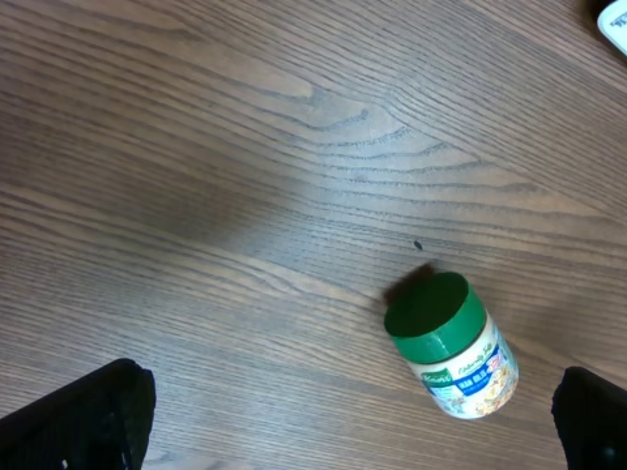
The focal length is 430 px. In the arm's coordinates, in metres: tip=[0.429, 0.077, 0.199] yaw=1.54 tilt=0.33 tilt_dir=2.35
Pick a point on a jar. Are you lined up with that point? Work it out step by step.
Jar: pixel (440, 325)
Where the gripper would land: (279, 220)
Error right in the picture ≈ 0.093 m
Error up in the picture ≈ -0.058 m
Picture right, in the arm's axes = (cos(yaw), sin(yaw)) = (cos(1.54), sin(1.54)) = (0.031, 1.000)
Picture up, in the arm's axes = (-sin(yaw), cos(yaw)) = (-1.000, 0.031)
Move = error right · picture right + error up · picture up = 0.093 · (0.031, 1.000) + (-0.058) · (-1.000, 0.031) = (0.061, 0.091) m
Target = tip + move = (0.429, 0.077) + (0.061, 0.091) = (0.490, 0.168) m
Distance to move = √(0.061² + 0.091²) = 0.110 m
Lined up (within 0.02 m)? 0.110 ≥ 0.02, so no
